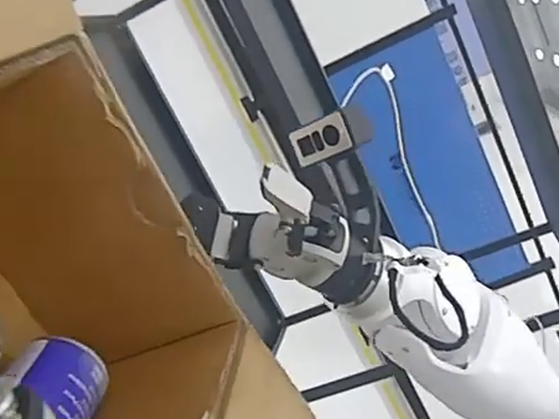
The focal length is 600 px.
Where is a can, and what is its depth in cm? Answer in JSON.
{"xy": [56, 368], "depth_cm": 41.3}
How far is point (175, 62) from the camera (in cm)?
272.4
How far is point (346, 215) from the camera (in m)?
0.505
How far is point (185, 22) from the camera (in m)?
2.960
